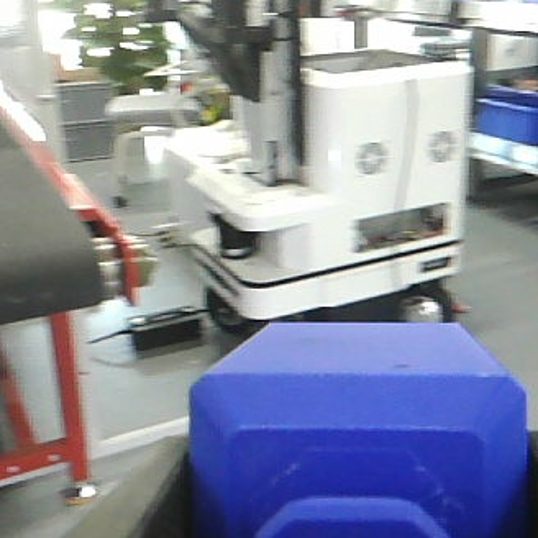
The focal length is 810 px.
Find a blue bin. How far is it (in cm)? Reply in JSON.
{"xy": [360, 458], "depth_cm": 9.9}
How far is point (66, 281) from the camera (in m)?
1.02
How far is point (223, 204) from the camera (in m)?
2.19
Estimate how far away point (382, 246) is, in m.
2.31
